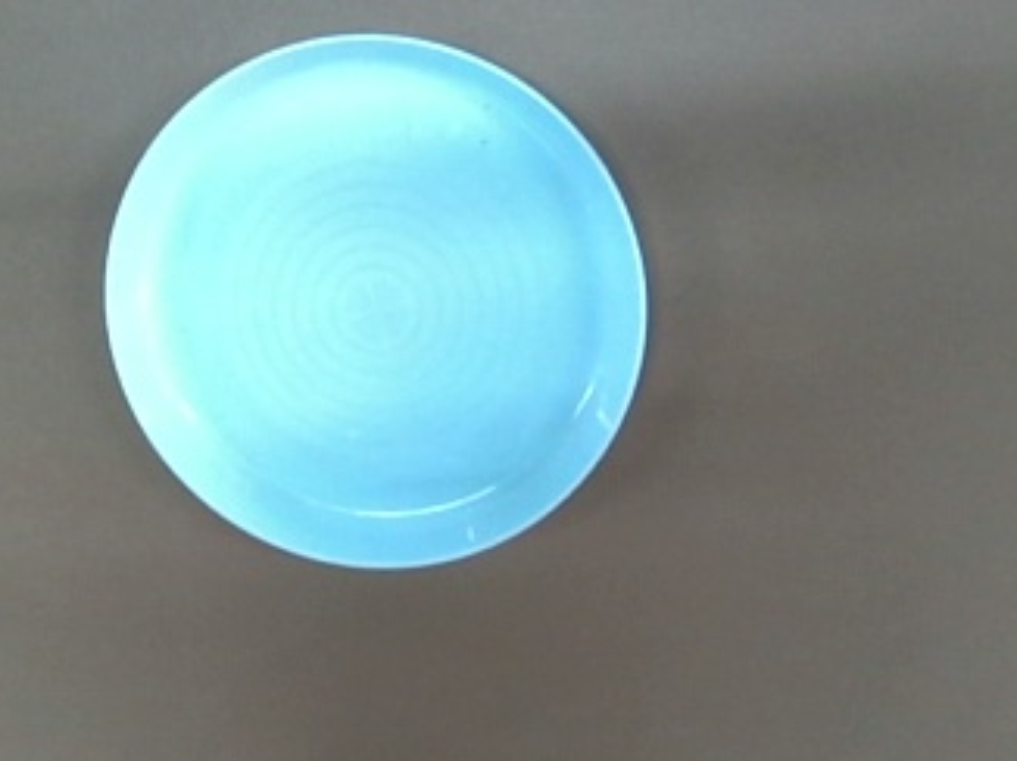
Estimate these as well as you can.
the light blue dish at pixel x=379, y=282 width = 18.5 cm
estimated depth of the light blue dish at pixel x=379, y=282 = 42.4 cm
